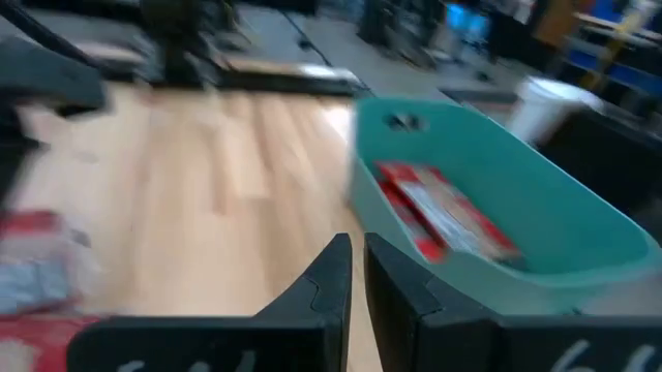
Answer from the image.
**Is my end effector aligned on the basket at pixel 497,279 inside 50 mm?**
no

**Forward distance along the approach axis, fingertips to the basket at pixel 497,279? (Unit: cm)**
8.2 cm

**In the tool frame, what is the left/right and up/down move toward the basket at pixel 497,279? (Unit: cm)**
right 9.6 cm, down 7.4 cm

